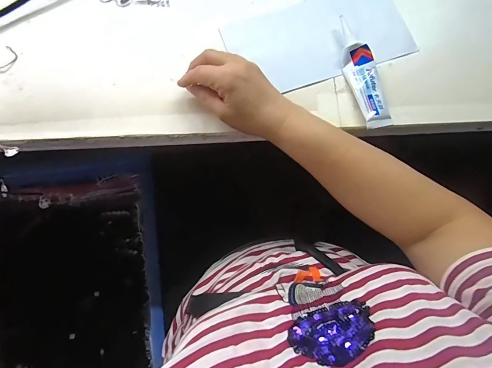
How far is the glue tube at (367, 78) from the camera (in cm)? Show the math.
Opposite edges: (342, 15), (372, 127)
Real size: about 14.4 cm
Apparent size = sqrt((372 - 342)^2 + (127 - 15)^2) = 116 px
Focal length: about 300 px
Depth = focal length * real size / apparent size = 300 * 14.4 / 116 = 37.2 cm
